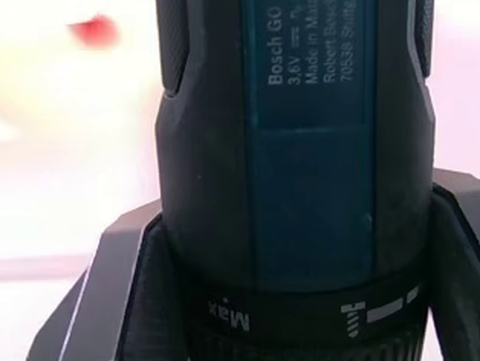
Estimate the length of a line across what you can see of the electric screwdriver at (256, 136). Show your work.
Real size ≈ 3.5 cm
Endpoints: (156, 136), (433, 136)
Size in pixels = 433 − 156 = 277 px
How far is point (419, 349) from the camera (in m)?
0.09
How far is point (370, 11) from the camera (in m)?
0.06
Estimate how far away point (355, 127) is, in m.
0.07
